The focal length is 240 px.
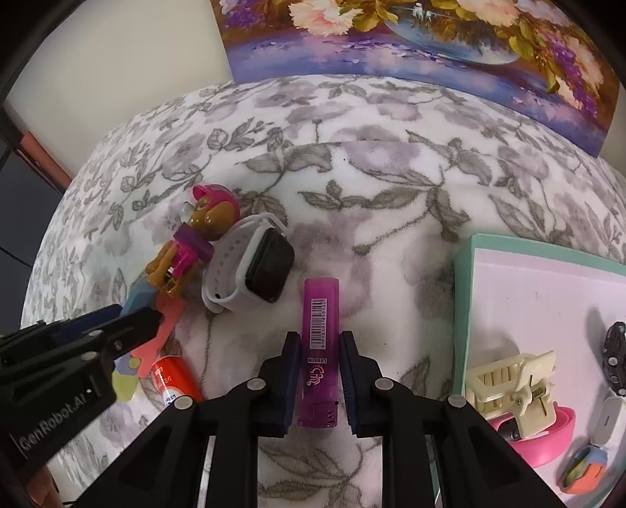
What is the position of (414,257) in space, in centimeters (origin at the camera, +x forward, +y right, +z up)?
(13.6, 5.8, 1.1)

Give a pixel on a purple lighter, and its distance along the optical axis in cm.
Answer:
(320, 344), 11.6 cm

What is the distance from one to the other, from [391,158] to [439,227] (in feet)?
0.210

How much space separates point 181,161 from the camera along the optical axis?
0.214 meters

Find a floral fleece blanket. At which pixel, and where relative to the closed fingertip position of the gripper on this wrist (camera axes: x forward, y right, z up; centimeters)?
(352, 188), offset (3.0, 2.4, 9.7)

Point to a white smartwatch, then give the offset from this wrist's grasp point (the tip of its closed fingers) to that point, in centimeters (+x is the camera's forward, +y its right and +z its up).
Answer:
(250, 266), offset (-1.2, -3.4, 4.1)

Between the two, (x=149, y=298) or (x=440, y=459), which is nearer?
(x=440, y=459)

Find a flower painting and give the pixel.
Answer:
(411,43)

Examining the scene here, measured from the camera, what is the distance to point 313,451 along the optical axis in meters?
0.107

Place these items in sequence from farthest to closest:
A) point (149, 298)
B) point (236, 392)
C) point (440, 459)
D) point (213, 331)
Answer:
1. point (213, 331)
2. point (149, 298)
3. point (236, 392)
4. point (440, 459)

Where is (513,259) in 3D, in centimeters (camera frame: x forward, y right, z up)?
(11.2, 12.1, 1.0)

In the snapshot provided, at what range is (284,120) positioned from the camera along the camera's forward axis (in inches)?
8.03

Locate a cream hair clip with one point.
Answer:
[513, 379]

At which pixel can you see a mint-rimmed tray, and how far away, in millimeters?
(464, 305), 100 millimeters

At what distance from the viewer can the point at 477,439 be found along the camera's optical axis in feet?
0.158

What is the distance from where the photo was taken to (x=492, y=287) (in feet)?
0.388

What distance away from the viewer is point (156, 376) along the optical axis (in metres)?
0.115

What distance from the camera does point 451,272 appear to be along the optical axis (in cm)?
12.9

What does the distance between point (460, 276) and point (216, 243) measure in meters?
0.143

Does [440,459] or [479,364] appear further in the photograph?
[479,364]

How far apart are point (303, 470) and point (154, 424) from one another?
0.092 meters

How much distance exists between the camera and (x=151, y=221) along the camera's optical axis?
0.565ft

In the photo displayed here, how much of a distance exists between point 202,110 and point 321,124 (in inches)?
8.18
